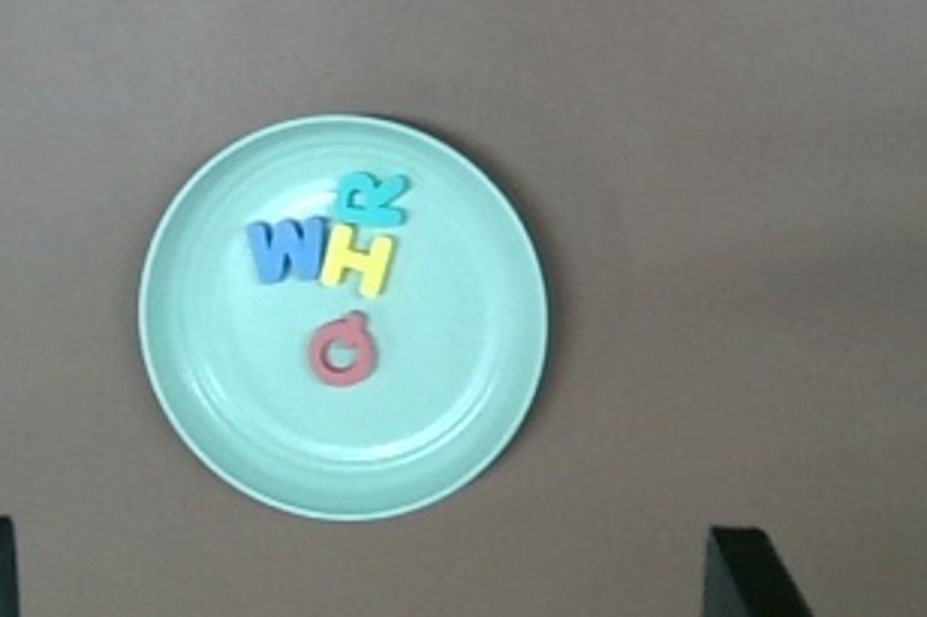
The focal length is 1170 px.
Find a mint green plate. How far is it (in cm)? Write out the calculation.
Location: (344, 446)
Opposite edges: (197, 172), (487, 461)
Size in the image = √((487 − 197)² + (461 − 172)²) = 409 px
True size ≈ 20.1 cm
Depth = focal length × true size ÷ size in the image = 1170 × 20.1 ÷ 409 = 57.5 cm
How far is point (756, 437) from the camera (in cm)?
58.2
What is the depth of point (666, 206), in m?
0.577
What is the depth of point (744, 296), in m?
0.577
